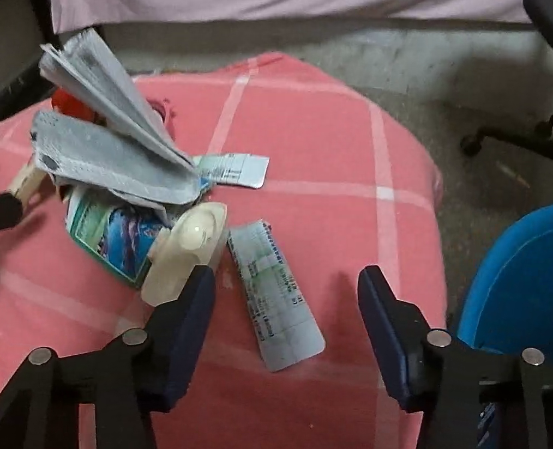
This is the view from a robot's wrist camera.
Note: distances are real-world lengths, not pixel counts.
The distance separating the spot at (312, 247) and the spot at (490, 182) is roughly 86.2 cm.
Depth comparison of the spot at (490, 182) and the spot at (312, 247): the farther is the spot at (490, 182).
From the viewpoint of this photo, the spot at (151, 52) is 109.7 cm away.
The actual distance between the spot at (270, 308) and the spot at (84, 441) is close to 9.4 cm.
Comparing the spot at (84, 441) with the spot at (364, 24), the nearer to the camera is the spot at (84, 441).
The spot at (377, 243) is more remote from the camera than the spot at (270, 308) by 2.9 cm.
